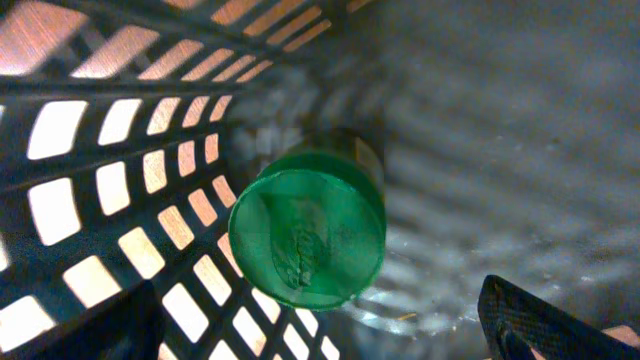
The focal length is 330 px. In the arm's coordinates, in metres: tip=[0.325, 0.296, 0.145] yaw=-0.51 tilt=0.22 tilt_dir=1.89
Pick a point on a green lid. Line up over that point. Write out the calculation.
Green lid: pixel (307, 223)
Going straight down, the gripper lands at: (334, 237)
Error right in the picture ~ -0.011 m
Error up in the picture ~ 0.005 m
Picture right, in the arm's axes = (cos(yaw), sin(yaw)) = (cos(-0.51), sin(-0.51)) = (0.873, -0.488)
Picture up, in the arm's axes = (-sin(yaw), cos(yaw)) = (0.488, 0.873)
Move = error right * picture right + error up * picture up = -0.011 * (0.873, -0.488) + 0.005 * (0.488, 0.873) = (-0.007, 0.010) m
Target = tip + move = (0.325, 0.296) + (-0.007, 0.010) = (0.318, 0.306) m
Distance to move = sqrt((-0.007)**2 + 0.010**2) = 0.012 m
Lined up before moving (within 0.02 m)? 0.012 < 0.02, so yes
